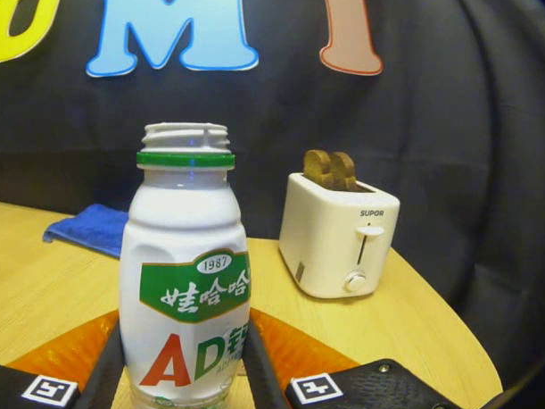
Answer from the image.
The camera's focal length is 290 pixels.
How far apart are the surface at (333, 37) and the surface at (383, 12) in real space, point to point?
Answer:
7.4 inches
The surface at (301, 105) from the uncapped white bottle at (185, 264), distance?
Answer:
19.8 inches
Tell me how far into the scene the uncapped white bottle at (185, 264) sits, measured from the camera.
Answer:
3.5 inches
